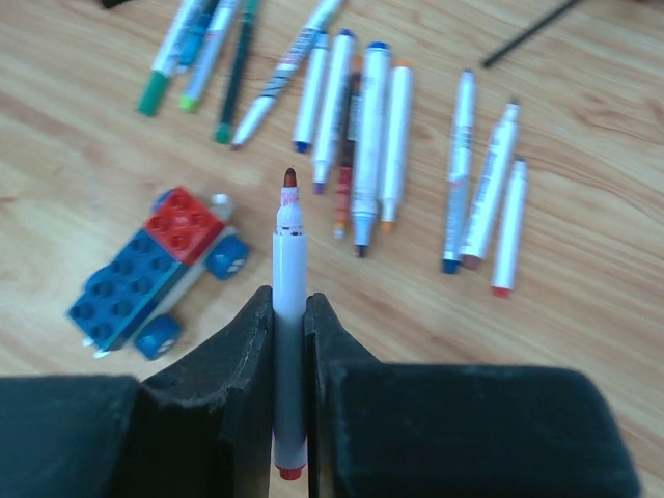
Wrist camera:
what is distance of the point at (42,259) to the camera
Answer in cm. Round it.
29 centimetres
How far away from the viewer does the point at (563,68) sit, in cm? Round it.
29 centimetres
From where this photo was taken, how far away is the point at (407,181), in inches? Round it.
11 inches
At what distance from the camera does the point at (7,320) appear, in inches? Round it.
11 inches
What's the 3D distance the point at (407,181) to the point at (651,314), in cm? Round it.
16 centimetres
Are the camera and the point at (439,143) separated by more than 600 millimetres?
No
